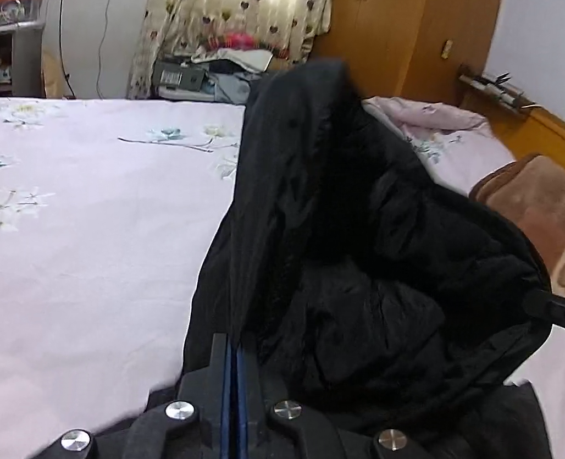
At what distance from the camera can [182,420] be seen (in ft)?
0.222

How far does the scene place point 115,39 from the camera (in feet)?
4.405

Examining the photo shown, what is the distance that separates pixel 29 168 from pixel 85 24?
1.343m

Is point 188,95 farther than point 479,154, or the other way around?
point 188,95

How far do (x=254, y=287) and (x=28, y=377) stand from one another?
0.230 meters

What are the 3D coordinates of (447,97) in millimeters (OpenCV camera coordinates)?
(761, -595, 1316)

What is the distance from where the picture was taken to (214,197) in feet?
1.645

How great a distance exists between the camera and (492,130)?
119.3cm

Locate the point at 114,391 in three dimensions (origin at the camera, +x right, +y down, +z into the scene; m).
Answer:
(-0.131, 0.129, 0.222)

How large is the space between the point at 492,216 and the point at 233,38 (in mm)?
1504

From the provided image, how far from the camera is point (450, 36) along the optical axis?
1134 mm

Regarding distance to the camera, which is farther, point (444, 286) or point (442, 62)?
point (442, 62)

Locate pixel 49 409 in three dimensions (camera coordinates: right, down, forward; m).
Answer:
(-0.174, 0.138, 0.186)

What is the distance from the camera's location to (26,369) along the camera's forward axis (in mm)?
200

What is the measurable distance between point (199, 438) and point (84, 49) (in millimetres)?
1838

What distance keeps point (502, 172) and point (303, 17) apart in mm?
1293

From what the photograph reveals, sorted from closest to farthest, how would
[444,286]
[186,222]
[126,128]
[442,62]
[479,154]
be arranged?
[444,286]
[186,222]
[126,128]
[479,154]
[442,62]

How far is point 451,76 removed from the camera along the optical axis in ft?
4.131

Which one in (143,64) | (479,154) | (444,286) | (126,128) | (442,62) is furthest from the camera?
(143,64)

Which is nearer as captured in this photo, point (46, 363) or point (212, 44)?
point (46, 363)

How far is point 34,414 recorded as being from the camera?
0.176 metres

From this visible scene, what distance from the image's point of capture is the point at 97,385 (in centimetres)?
22.0

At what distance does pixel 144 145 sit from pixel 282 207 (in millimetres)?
551
